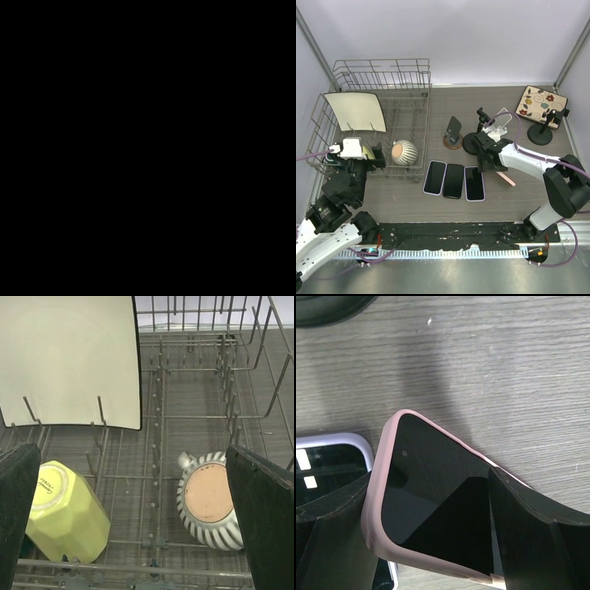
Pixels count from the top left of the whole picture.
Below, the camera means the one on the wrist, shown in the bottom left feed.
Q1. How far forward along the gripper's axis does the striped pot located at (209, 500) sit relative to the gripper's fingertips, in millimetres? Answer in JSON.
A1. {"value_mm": 53}

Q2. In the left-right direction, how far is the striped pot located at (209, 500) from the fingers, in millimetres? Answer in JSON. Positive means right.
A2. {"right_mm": 72}

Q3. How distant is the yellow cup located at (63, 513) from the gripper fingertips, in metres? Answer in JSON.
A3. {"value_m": 0.178}

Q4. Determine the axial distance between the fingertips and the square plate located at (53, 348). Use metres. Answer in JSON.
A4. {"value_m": 0.243}

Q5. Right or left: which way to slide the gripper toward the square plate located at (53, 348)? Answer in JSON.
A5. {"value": "left"}

